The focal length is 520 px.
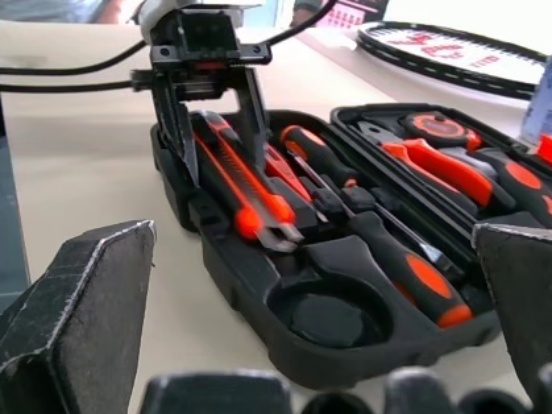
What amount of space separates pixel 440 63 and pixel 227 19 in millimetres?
338

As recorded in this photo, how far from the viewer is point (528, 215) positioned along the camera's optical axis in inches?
12.84

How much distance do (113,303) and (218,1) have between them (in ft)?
0.813

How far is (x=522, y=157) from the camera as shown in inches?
15.53

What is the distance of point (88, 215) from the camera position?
30.0 centimetres

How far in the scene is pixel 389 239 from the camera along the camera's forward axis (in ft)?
0.932

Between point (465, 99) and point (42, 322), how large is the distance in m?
0.591

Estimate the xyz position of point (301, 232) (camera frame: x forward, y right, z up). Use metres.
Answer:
(0.289, 0.014, -0.014)

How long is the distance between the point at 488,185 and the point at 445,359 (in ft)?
0.502

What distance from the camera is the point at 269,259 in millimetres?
264

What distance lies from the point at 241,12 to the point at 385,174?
0.443 feet

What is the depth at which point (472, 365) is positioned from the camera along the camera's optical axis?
0.755 ft

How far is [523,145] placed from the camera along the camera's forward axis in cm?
40.4

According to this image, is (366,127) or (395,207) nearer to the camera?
(395,207)

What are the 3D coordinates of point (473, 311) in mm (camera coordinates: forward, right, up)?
(251, 96, -51)

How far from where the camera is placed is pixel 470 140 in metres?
0.423

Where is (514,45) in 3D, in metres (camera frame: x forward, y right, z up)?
(0.662, 0.304, 0.206)

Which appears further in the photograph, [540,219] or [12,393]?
[540,219]

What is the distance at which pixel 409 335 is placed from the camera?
0.226 m

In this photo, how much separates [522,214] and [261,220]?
172mm

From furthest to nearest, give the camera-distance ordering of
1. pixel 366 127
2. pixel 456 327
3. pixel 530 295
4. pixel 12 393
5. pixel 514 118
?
pixel 514 118 > pixel 366 127 > pixel 456 327 > pixel 530 295 > pixel 12 393

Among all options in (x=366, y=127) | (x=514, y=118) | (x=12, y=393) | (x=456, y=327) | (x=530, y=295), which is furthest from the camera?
(x=514, y=118)
